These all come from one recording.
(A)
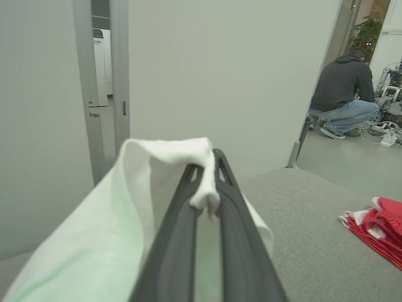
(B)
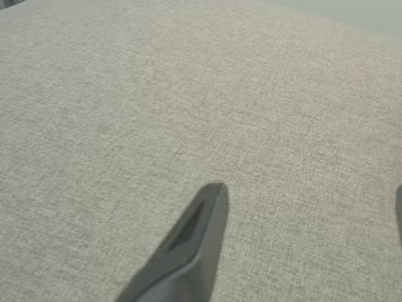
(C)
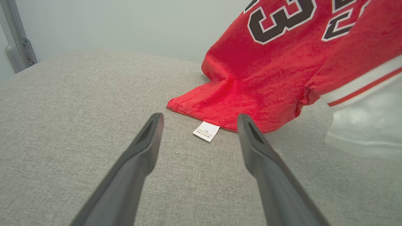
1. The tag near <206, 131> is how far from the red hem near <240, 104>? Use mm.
67
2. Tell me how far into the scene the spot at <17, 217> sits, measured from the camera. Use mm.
143
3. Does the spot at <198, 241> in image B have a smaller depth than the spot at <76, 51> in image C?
Yes.
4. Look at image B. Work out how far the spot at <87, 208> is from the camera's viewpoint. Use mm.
228
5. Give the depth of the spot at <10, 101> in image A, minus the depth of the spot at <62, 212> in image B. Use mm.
153
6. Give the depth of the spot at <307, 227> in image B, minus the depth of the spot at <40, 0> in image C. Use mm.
-415
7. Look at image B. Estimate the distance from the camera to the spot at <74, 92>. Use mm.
304
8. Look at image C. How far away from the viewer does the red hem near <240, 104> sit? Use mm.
273
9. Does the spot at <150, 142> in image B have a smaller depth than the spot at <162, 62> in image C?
Yes.
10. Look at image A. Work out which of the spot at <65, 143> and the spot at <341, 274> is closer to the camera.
spot at <341, 274>
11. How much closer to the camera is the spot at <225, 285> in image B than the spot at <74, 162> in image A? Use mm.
305
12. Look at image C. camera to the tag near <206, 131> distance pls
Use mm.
248
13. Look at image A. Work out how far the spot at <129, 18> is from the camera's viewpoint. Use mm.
432
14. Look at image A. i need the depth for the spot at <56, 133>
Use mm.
450
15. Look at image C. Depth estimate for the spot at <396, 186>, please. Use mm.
226
